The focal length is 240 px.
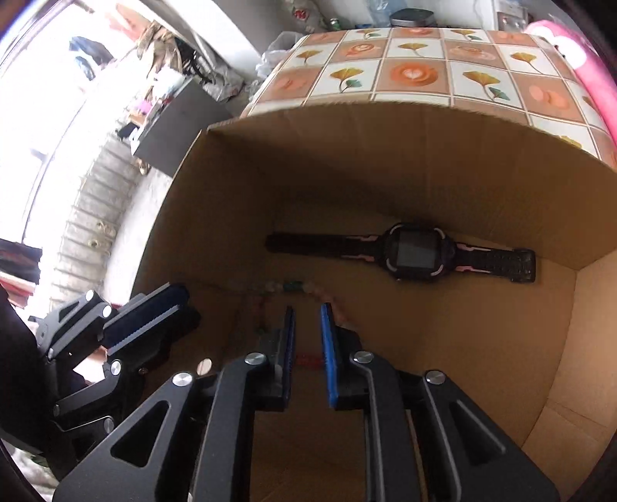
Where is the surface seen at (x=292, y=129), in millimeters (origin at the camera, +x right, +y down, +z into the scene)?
(-9, -79, 135)

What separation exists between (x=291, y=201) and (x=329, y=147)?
97mm

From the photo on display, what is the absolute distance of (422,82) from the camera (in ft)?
0.68

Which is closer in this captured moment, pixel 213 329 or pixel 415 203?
pixel 415 203

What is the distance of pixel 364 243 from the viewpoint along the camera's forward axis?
0.589 feet

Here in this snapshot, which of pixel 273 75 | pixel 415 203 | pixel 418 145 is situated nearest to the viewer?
pixel 418 145

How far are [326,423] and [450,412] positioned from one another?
143 mm

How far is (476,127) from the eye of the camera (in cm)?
7.9

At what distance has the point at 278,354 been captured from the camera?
0.08 metres

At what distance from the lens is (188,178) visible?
0.14m

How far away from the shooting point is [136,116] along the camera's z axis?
1001mm

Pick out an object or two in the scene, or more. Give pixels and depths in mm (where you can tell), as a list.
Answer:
- box (386, 161): 132 mm
- watch (416, 253): 151 mm
- patterned cloth (416, 73): 217 mm
- bead bracelet (308, 292)

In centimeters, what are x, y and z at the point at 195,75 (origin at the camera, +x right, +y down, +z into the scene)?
(-86.0, -138.6, 129.8)

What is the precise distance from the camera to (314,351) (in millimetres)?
176

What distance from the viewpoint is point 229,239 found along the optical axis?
189 mm

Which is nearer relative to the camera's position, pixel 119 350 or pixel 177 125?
pixel 119 350

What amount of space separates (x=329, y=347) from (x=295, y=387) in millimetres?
119

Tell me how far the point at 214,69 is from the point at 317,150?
5.917ft
